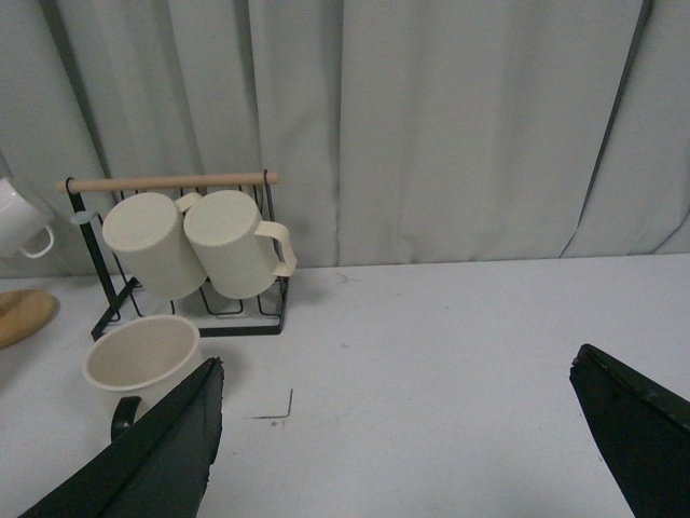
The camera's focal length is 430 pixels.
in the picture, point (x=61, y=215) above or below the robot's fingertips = above
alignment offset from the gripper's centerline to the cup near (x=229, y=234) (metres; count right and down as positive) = [-0.121, 0.112]
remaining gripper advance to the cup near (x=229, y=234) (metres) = 0.294
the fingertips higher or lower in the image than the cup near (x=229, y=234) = lower
